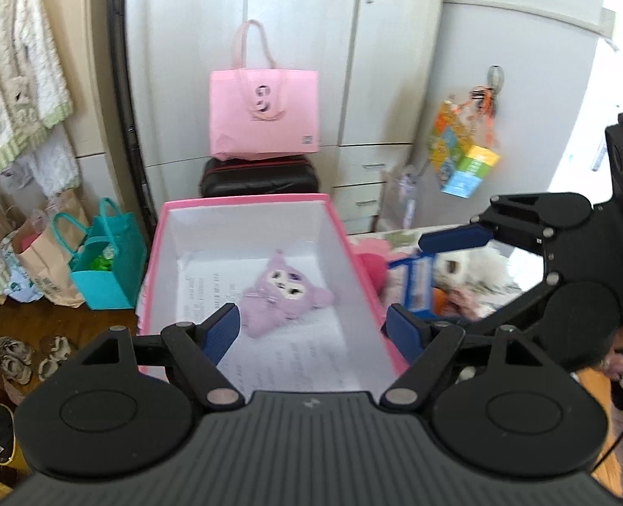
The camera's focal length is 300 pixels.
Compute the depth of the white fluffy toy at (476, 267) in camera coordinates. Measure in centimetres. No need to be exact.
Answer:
about 44 centimetres
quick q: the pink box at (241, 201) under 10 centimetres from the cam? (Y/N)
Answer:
N
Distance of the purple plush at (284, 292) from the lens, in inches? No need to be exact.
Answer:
about 14 inches
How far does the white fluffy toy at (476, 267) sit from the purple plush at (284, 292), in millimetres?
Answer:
about 306 millimetres
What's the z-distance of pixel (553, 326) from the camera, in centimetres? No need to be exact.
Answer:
about 10 centimetres
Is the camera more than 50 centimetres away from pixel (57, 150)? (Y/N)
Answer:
Y
